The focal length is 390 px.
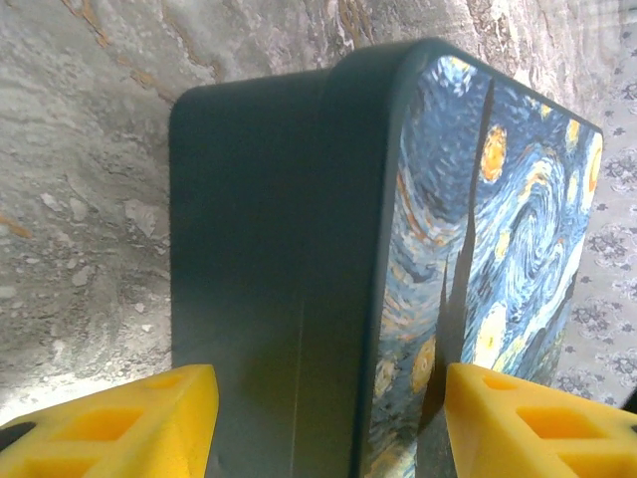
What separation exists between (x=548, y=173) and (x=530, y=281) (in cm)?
3.5

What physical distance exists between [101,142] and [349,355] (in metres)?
0.080

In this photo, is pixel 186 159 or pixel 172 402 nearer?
pixel 172 402

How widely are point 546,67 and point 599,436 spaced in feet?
1.152

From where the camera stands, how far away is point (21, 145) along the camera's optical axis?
85 mm

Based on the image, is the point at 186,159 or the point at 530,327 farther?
the point at 530,327

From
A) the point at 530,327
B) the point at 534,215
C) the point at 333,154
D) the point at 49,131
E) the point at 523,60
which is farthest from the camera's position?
the point at 523,60

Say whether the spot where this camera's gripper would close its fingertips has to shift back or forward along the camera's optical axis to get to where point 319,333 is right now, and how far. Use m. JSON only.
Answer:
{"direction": "back", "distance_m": 0.021}

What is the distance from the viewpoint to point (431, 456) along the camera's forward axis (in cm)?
9.5

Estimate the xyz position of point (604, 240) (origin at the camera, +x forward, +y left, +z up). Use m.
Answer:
(0.600, -0.437, -0.001)

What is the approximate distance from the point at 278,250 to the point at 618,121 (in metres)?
0.714

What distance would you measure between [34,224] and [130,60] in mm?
46

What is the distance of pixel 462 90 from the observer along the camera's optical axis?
6.9 cm

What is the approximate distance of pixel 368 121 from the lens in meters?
0.060

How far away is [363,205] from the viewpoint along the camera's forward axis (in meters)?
0.062

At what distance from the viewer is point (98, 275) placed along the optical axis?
3.99 inches

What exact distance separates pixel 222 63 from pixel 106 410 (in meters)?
0.096

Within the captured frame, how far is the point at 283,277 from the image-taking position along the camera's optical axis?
78 mm

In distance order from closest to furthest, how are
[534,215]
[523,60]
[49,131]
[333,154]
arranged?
[333,154], [49,131], [534,215], [523,60]

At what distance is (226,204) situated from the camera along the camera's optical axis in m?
0.090

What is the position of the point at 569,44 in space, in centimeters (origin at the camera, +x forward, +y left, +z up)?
(36.2, -23.1, 18.3)

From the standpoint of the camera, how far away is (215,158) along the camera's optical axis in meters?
0.092

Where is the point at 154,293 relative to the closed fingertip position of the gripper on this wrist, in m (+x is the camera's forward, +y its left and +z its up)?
(0.021, 0.051, 0.019)

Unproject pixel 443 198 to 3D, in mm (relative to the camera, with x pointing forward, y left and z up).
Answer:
(72, -22, 8)

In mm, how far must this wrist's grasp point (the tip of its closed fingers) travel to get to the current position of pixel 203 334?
36

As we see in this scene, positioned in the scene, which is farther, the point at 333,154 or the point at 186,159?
the point at 186,159

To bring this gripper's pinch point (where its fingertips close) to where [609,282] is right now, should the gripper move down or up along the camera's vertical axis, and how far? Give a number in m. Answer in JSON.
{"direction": "down", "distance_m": 0.031}
